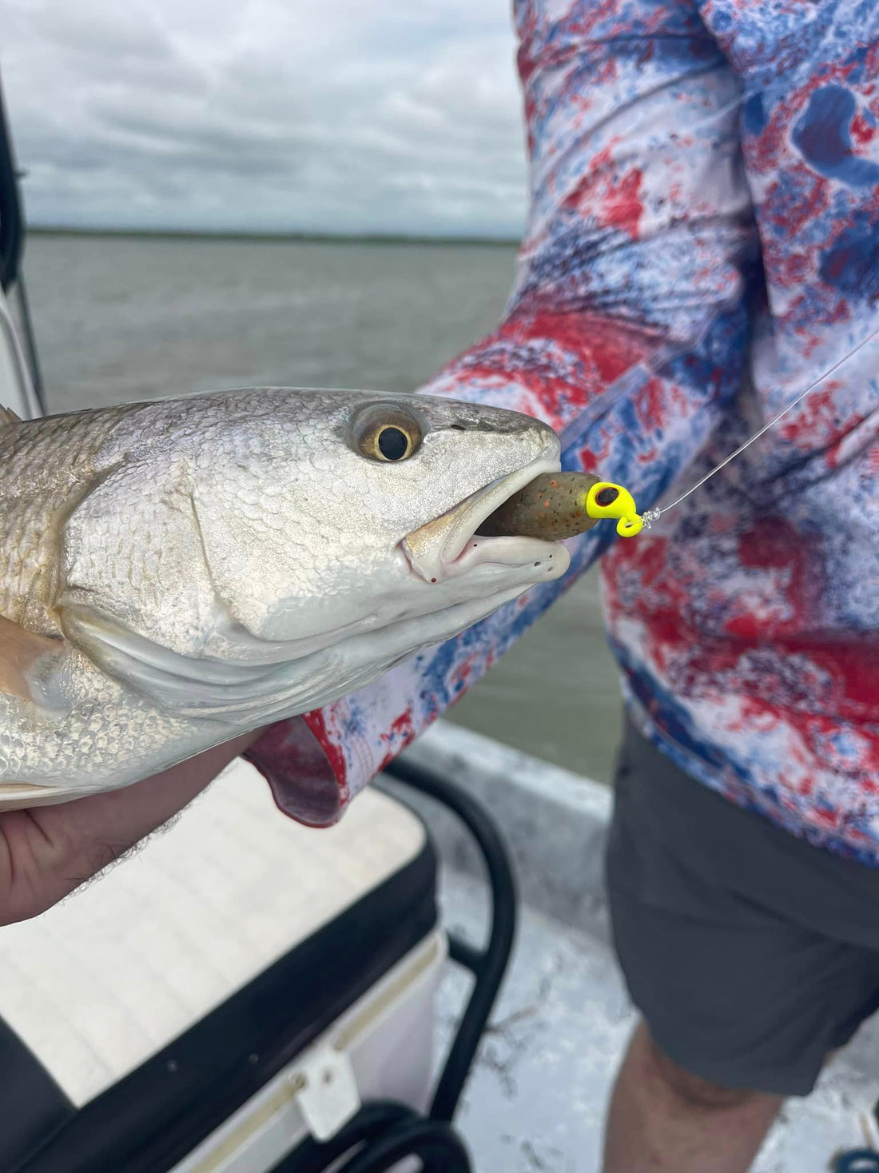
How wide is the fishing lure at (564, 508) from the gripper's point of view in centimetres? Answer: roughly 2.1 cm
